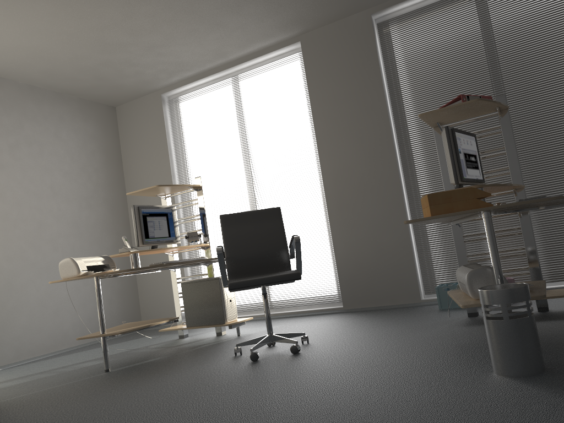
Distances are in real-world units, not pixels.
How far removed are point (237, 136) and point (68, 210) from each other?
84.0 inches

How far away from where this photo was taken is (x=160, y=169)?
6206 millimetres

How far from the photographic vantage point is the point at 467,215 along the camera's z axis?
265cm

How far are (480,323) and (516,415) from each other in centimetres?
178

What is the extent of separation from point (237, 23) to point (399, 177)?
2202mm

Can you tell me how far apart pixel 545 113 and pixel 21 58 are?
4965 millimetres

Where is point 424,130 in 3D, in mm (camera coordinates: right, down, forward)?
(1378, -781, 4726)

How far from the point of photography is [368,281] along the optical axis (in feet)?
16.0

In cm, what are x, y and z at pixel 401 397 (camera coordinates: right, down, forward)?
(49, 76, 200)

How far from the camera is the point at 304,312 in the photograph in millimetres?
5221

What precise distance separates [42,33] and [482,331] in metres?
4.42

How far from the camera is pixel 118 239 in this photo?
6.21m

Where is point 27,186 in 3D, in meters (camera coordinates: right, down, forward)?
(-2.73, -0.26, 5.24)

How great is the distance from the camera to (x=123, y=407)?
2.54 m

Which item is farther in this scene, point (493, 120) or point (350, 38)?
point (350, 38)

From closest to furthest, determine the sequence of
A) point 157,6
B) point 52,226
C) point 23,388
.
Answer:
1. point 23,388
2. point 157,6
3. point 52,226

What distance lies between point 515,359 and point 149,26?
415 cm

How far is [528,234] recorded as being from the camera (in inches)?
136

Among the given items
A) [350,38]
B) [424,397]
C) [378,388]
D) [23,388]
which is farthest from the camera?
[350,38]

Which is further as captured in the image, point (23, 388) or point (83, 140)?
point (83, 140)

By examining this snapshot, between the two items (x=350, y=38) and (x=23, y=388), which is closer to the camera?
(x=23, y=388)

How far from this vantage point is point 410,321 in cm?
385

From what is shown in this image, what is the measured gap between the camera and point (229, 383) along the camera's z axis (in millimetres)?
2714
